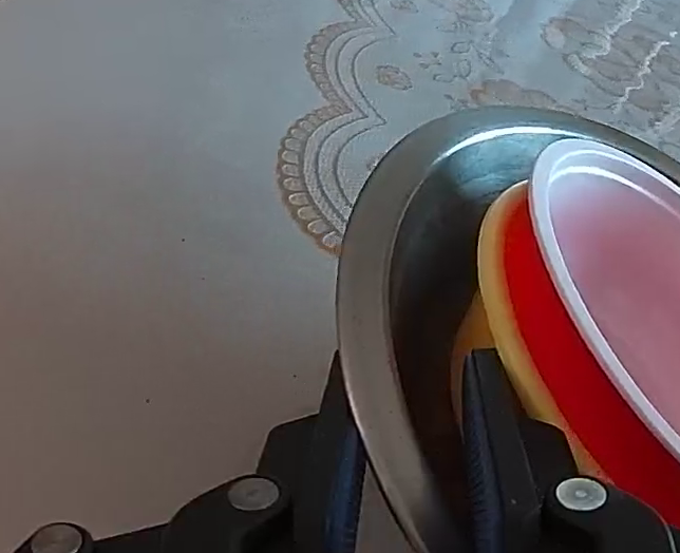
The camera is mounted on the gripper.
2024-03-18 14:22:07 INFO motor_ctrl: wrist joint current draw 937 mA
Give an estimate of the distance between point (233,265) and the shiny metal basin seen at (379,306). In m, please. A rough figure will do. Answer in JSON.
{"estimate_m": 0.11}
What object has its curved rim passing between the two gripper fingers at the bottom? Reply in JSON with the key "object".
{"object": "metal basin"}
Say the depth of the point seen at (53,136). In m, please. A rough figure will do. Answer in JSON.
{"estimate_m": 0.23}
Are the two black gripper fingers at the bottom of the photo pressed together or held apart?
The two gripper fingers are held apart.
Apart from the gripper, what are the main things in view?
Metal basin, yellow, red and whitish round plastic items, patterned tablecloth
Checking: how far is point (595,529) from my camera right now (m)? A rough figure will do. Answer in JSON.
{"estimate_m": 0.07}
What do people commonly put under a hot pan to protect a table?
A trivet
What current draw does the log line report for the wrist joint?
The log line reports a current draw of 937 mA.
